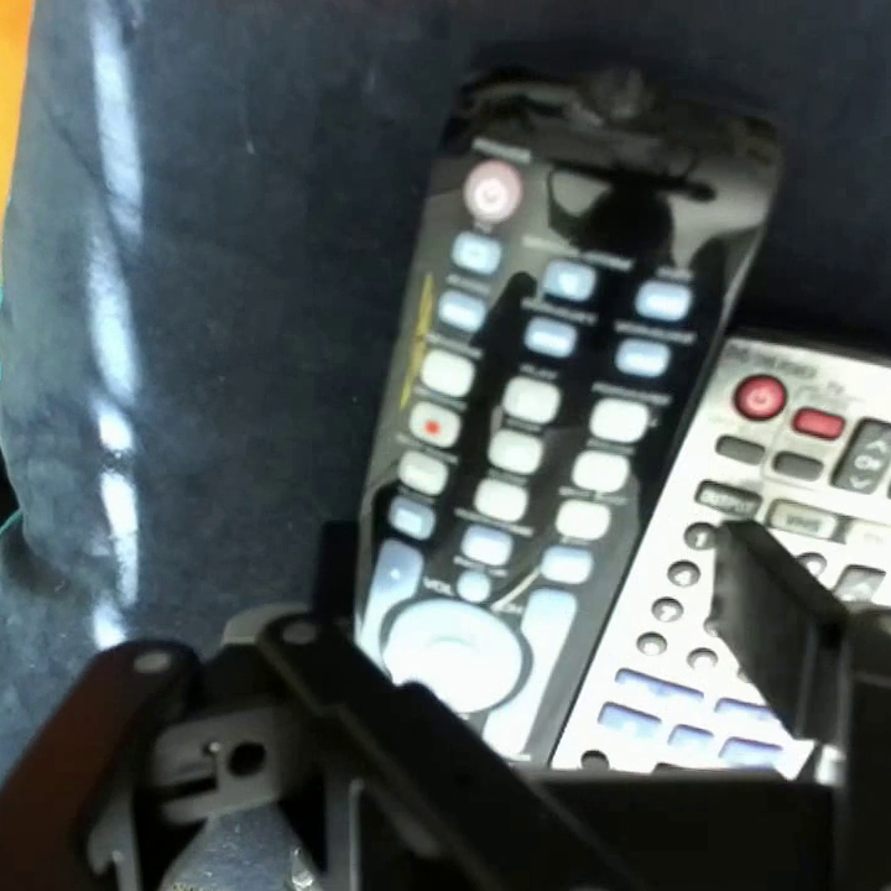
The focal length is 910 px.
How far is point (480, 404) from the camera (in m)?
0.145
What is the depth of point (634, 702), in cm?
19.4
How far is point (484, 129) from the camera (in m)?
0.130
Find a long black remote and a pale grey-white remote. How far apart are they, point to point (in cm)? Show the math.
Long black remote: pixel (604, 181), depth: about 12.8 cm
Pale grey-white remote: pixel (842, 441), depth: about 16.0 cm
Difference across the image: about 6.2 cm
Depth difference = 16.0 - 12.8 = 3.2 cm
Distance = sqrt(difference across the image^2 + depth difference^2) = sqrt(6.2^2 + 3.2^2) = 7.0 cm
